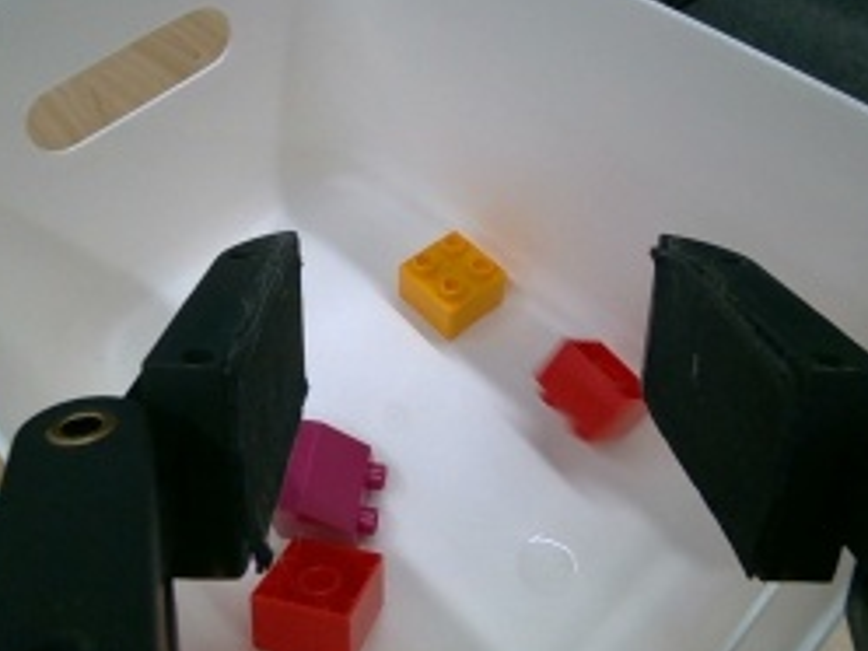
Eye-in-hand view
Q1. So which is further, the red brick near x=586, y=386 or the white bin near x=757, y=75?
A1. The red brick

Q2. how wide is the red brick near x=586, y=386, more than 1 inch? Yes or no?
A2. Yes

